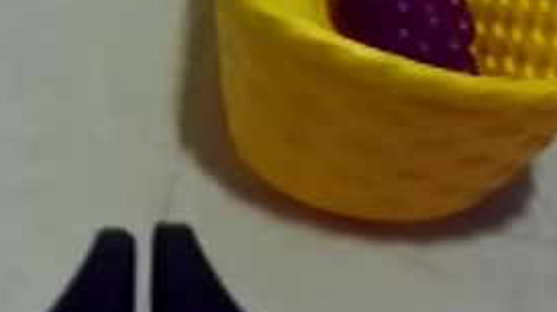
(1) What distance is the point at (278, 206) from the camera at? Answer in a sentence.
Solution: The camera sees the point at (278, 206) at a depth of 34.5cm.
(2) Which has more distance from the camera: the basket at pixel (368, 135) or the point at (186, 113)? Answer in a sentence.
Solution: Of the point at (186, 113) and the basket at pixel (368, 135), the one sitting further away is the point at (186, 113).
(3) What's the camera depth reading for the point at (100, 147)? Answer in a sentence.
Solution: The z-distance from the camera to the point at (100, 147) is 34.0cm.
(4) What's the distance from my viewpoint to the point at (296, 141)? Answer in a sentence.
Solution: The image puts the point at (296, 141) at a depth of 31.1cm.
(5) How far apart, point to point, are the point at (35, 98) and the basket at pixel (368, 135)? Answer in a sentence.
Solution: The actual distance between the point at (35, 98) and the basket at pixel (368, 135) is close to 15.4cm.
